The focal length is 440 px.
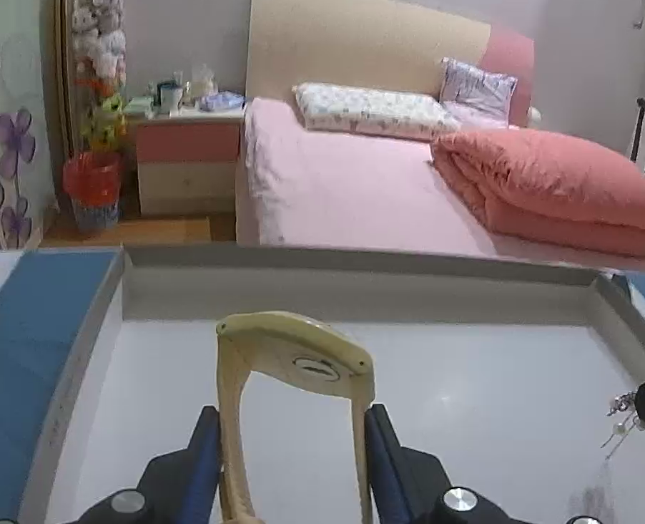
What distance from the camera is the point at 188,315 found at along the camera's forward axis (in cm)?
22.9

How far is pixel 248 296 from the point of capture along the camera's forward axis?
23.9 centimetres

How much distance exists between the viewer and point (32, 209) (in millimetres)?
1513

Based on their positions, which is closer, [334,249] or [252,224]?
[334,249]

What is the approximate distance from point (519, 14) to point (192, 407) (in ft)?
8.278

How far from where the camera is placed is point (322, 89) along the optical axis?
1.829 m

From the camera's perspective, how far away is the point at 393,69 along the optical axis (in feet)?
6.396

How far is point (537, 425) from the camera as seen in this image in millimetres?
195

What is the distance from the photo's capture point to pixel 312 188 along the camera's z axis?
1178 millimetres

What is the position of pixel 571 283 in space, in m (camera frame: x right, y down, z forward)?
(0.180, 0.011, 0.281)

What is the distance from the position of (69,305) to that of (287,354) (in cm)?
17.4

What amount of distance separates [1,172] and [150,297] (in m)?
1.468

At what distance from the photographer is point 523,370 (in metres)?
0.229

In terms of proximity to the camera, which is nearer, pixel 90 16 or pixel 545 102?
pixel 90 16

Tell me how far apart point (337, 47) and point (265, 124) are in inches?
23.15

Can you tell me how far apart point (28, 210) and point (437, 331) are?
69.67 inches

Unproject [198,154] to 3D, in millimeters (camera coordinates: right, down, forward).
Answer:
(-506, -452, 1739)

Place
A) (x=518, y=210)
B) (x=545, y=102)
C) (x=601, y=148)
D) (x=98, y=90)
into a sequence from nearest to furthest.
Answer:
(x=518, y=210) < (x=601, y=148) < (x=98, y=90) < (x=545, y=102)

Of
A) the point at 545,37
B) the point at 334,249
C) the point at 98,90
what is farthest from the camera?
the point at 545,37

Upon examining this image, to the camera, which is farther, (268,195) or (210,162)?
(210,162)

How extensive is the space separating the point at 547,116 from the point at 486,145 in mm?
1494

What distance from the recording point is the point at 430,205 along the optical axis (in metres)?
1.208

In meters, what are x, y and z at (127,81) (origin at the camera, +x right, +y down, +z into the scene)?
(-0.892, -0.871, 1.802)
